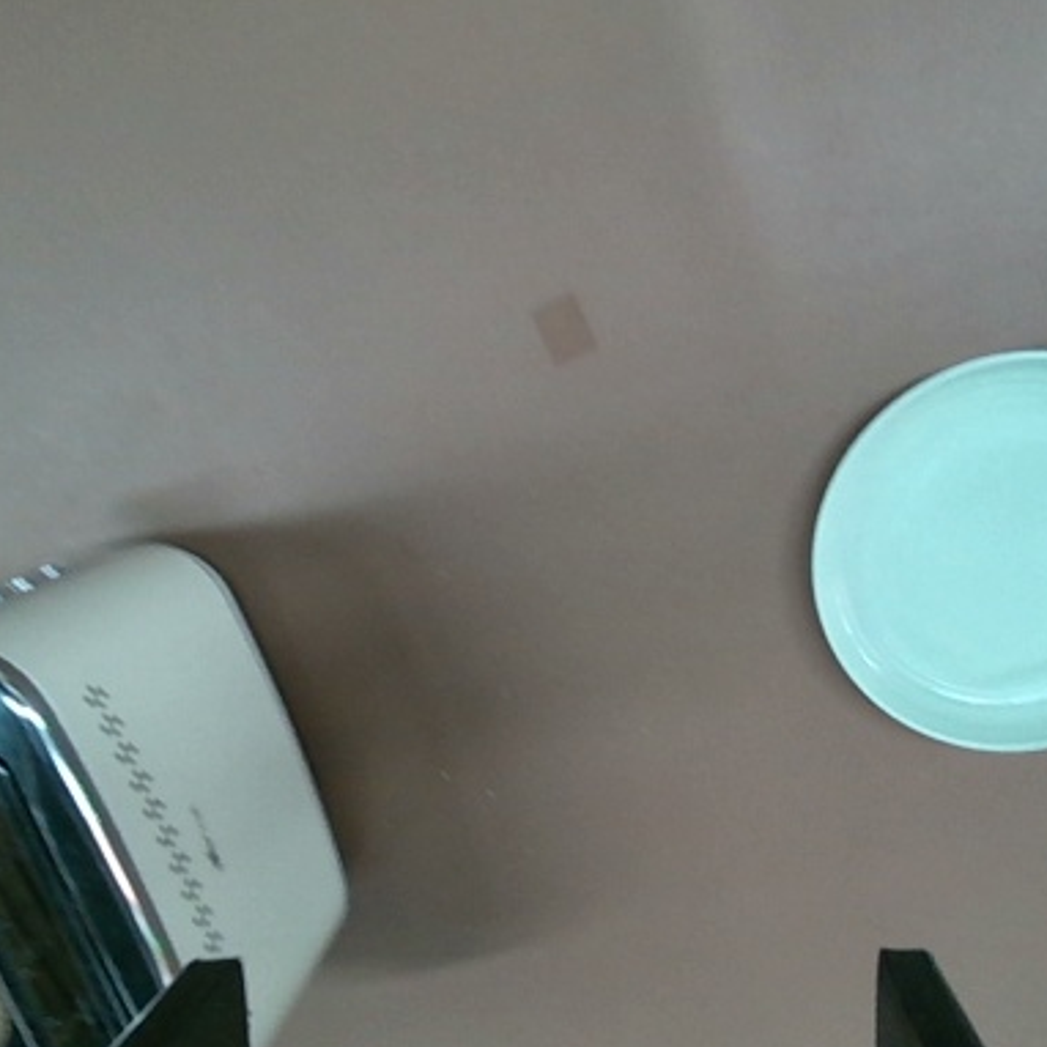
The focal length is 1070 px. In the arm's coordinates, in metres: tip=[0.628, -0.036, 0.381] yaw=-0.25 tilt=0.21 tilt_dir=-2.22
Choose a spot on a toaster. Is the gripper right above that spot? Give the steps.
Toaster: pixel (69, 749)
Going straight down, the gripper lands at: (679, 485)
Gap right in the image: about -0.227 m
Gap up in the image: about -0.067 m
Image right, in the arm's axes = (cos(yaw), sin(yaw)) = (cos(-0.25), sin(-0.25)) = (0.969, -0.247)
Image up, in the arm's axes = (-sin(yaw), cos(yaw)) = (0.247, 0.969)
Move = gap right * image right + gap up * image up = -0.227 * (0.969, -0.247) + (-0.067) * (0.247, 0.969) = (-0.237, -0.009) m
Goal = tip + move = (0.628, -0.036) + (-0.237, -0.009) = (0.391, -0.045) m
Distance to move = sqrt((-0.237)^2 + (-0.009)^2) = 0.237 m
Lined up (within 0.02 m)? 0.237 >= 0.02, so no
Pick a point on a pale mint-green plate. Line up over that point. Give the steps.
Pale mint-green plate: pixel (1026, 549)
Going straight down, the gripper lands at: (679, 485)
Gap right in the image: about 0.172 m
Gap up in the image: about -0.030 m
Image right, in the arm's axes = (cos(yaw), sin(yaw)) = (cos(-0.25), sin(-0.25)) = (0.969, -0.247)
Image up, in the arm's axes = (-sin(yaw), cos(yaw)) = (0.247, 0.969)
Move = gap right * image right + gap up * image up = 0.172 * (0.969, -0.247) + (-0.030) * (0.247, 0.969) = (0.159, -0.072) m
Goal = tip + move = (0.628, -0.036) + (0.159, -0.072) = (0.787, -0.108) m
Distance to move = sqrt(0.159^2 + (-0.072)^2) = 0.175 m
Lined up before the move (within 0.02 m)? 0.175 >= 0.02, so no
